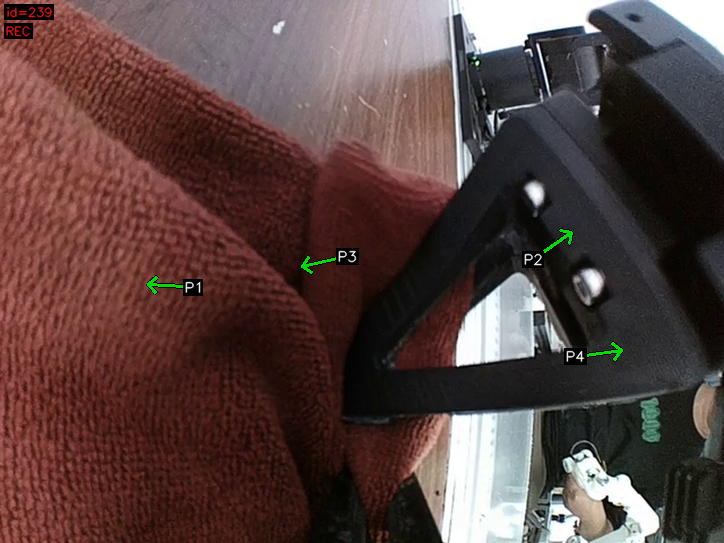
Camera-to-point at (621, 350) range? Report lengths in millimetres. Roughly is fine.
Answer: The camera is 57 mm from the point at (621, 350).
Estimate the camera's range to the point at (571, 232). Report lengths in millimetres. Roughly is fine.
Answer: Around 69 mm.
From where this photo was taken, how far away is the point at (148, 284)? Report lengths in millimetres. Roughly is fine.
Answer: About 47 mm.
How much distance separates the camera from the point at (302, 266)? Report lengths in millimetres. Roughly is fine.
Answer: That's 83 mm.
